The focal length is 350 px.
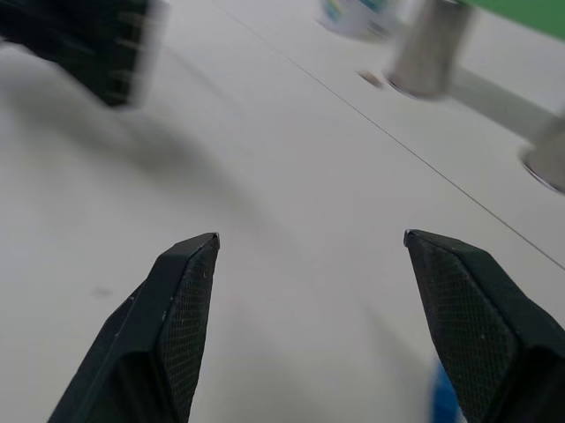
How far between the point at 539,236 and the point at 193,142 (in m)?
0.23

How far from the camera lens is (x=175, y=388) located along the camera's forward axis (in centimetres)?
6.5

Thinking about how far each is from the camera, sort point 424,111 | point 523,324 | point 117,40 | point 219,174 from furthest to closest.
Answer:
1. point 424,111
2. point 219,174
3. point 117,40
4. point 523,324

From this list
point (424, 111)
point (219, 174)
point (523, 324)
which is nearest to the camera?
point (523, 324)

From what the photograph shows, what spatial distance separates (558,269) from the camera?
8.05 inches

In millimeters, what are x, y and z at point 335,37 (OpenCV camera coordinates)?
(65, -196, 390)

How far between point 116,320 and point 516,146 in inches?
12.91

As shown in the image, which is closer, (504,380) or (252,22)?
(504,380)

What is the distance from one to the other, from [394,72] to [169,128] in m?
0.22

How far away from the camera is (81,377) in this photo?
57 millimetres

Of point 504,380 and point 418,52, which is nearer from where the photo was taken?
point 504,380

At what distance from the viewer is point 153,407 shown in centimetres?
6.2

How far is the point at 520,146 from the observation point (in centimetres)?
28.8

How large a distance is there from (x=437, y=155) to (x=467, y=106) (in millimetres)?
97

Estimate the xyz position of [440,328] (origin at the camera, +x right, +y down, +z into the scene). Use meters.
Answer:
(0.038, 0.028, 0.082)

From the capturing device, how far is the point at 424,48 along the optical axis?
1.012 feet

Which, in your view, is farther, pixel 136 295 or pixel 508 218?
pixel 508 218

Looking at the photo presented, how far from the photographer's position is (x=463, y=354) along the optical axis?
72 millimetres

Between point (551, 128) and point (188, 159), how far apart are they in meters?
0.26

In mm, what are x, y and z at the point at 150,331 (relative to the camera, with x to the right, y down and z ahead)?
(-22, 21, 61)

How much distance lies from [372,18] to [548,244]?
1.036 feet

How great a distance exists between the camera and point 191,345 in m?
0.07

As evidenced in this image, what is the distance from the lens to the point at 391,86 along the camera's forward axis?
0.33 metres
